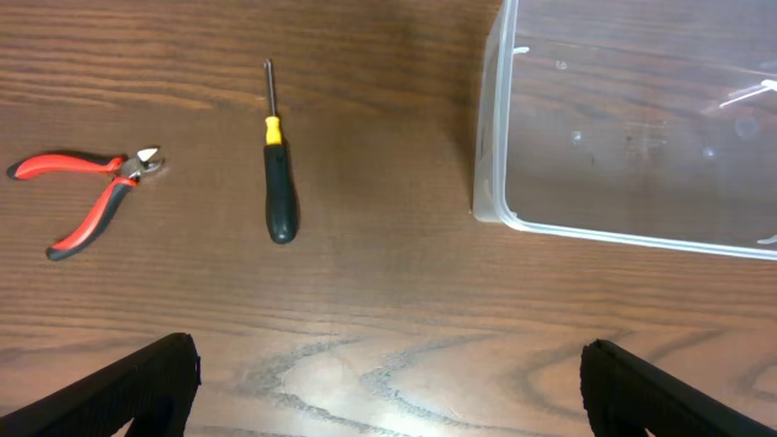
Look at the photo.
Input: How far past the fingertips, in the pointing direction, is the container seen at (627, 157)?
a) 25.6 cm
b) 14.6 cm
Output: a
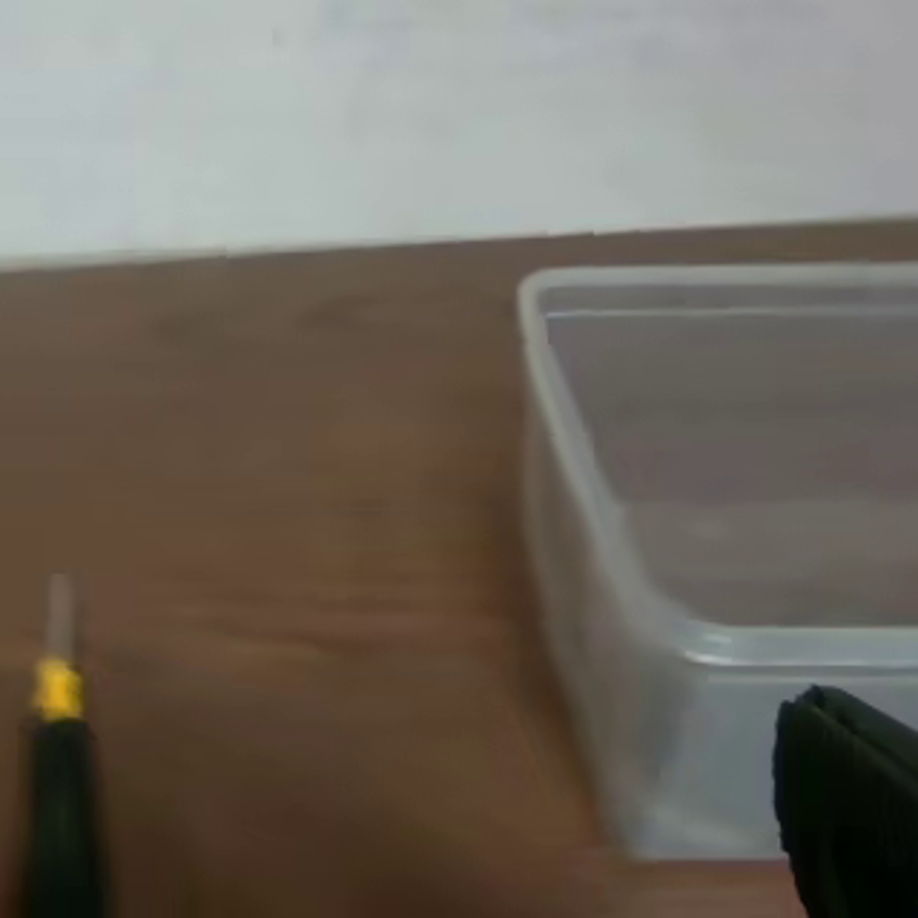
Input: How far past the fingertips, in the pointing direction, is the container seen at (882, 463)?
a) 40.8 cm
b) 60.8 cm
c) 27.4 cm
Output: c
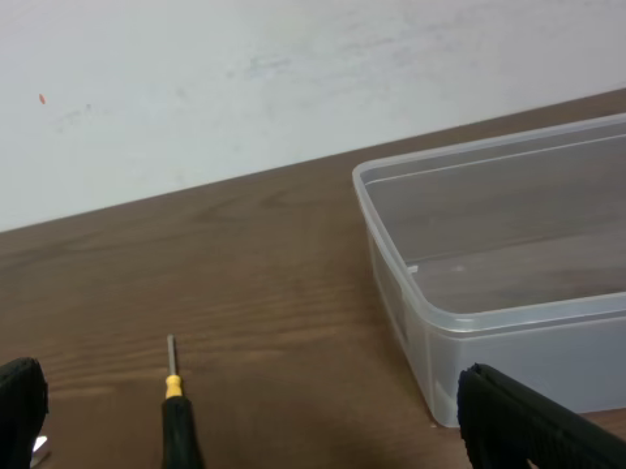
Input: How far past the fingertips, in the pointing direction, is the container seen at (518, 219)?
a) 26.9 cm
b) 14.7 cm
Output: a
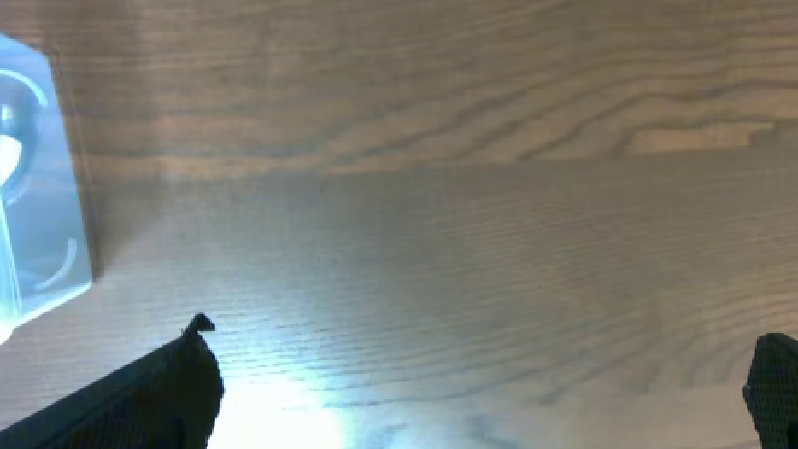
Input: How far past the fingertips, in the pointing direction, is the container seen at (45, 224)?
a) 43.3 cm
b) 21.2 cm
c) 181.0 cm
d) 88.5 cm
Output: b
